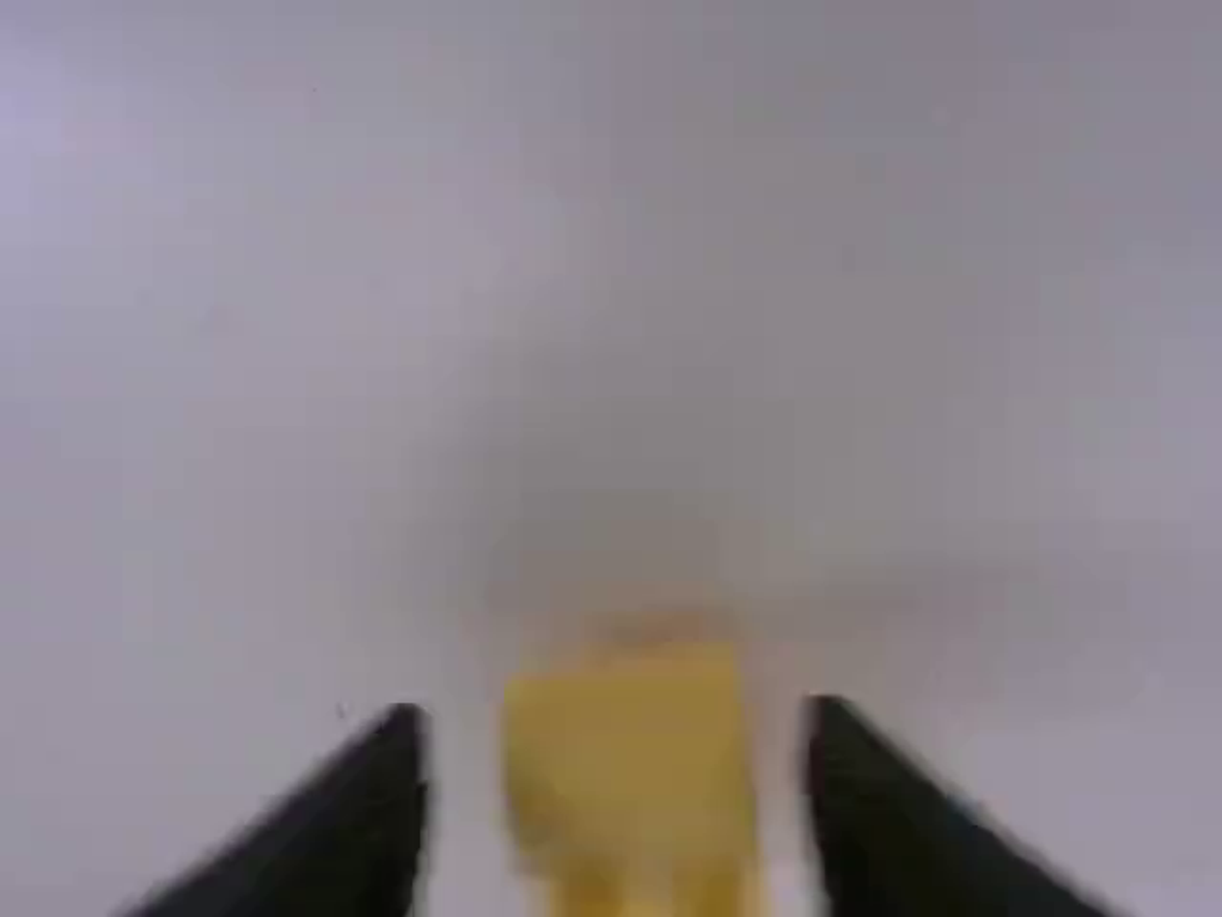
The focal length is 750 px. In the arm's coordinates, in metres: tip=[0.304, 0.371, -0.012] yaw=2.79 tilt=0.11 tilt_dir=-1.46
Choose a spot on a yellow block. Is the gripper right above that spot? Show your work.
Yellow block: pixel (631, 755)
Where the gripper would land: (618, 742)
Gap right in the image ≈ 0.001 m
Gap up in the image ≈ 0.003 m
Image right, in the arm's axes = (cos(yaw), sin(yaw)) = (cos(2.79), sin(2.79)) = (-0.939, 0.344)
Image up, in the arm's axes = (-sin(yaw), cos(yaw)) = (-0.344, -0.939)
Move = gap right * image right + gap up * image up = 0.001 * (-0.939, 0.344) + 0.003 * (-0.344, -0.939) = (-0.002, -0.002) m
New position = tip + move = (0.304, 0.371) + (-0.002, -0.002) = (0.302, 0.369) m
Distance to move = sqrt((-0.002)^2 + (-0.002)^2) = 0.003 m
Lined up (within 0.02 m)? 0.003 < 0.02, so yes
